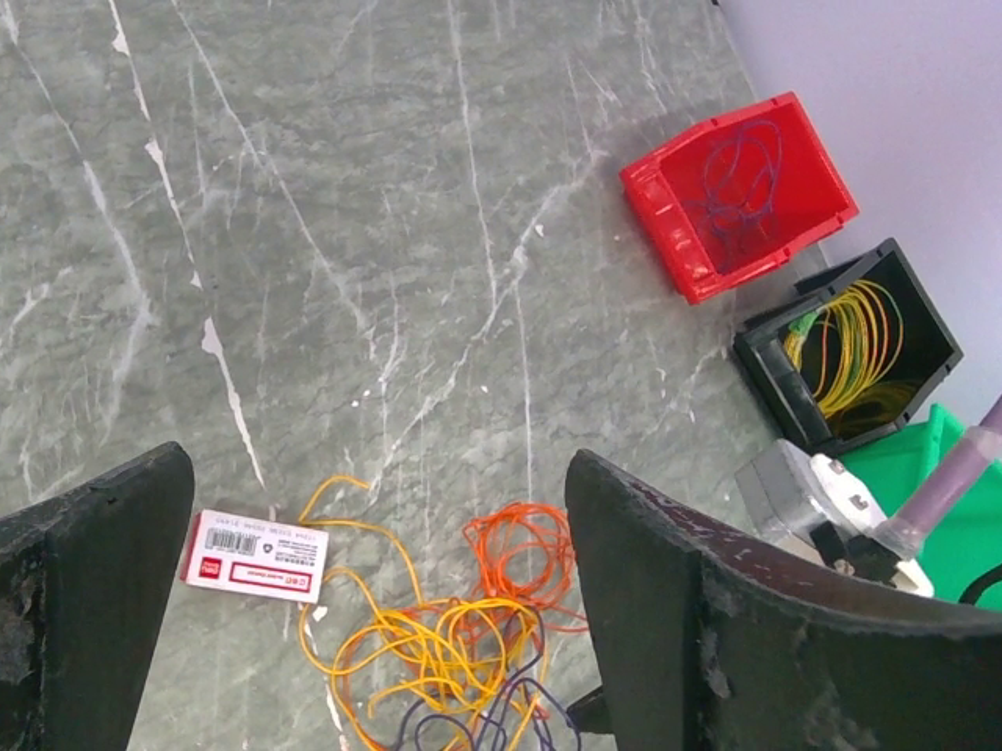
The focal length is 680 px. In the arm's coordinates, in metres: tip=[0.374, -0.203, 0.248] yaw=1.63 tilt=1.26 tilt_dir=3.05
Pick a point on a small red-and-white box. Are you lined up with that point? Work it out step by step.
Small red-and-white box: at (251, 556)
Going straight down, the gripper lands at: (210, 545)
Offset right in the picture ≈ 0.022 m
Offset up in the picture ≈ -0.004 m
Picture right, in the arm's axes = (cos(yaw), sin(yaw)) = (cos(1.63), sin(1.63)) = (-0.059, 0.998)
Picture up, in the arm's axes = (-sin(yaw), cos(yaw)) = (-0.998, -0.059)
Move = offset right * picture right + offset up * picture up = 0.022 * (-0.059, 0.998) + (-0.004) * (-0.998, -0.059) = (0.003, 0.022) m
Goal = tip + move = (0.374, -0.203) + (0.003, 0.022) = (0.377, -0.181) m
Length of the move = sqrt(0.003^2 + 0.022^2) = 0.022 m
Lined up (within 0.02 m)? 0.022 >= 0.02, so no
